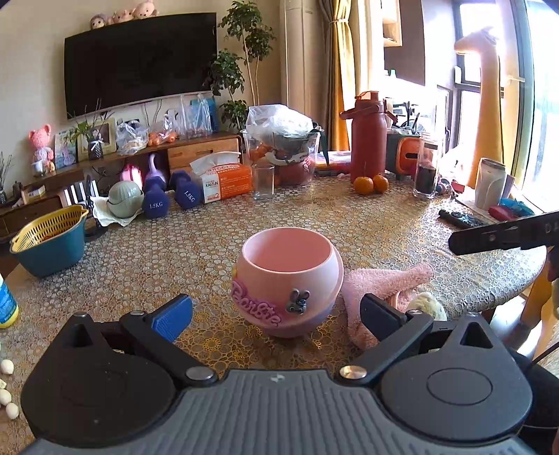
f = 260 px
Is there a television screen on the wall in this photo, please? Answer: Yes, there is a dark television screen on the wall.
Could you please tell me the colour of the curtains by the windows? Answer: The curtains are yellow.
For this image, determine the depth of the tissue box at 223,182. Give it in centimetres. Tell me briefly. Answer: It's about 61 centimeters away.
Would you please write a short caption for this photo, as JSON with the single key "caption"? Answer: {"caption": "A robot gripper reaches over a speckled countertop holding a pink vessel and other household items in a bright room."}
Find which of the pink round mug at 288,280 and the point at 155,120 lies farther from the camera. Tell me briefly. Answer: The point at 155,120, I'd say.
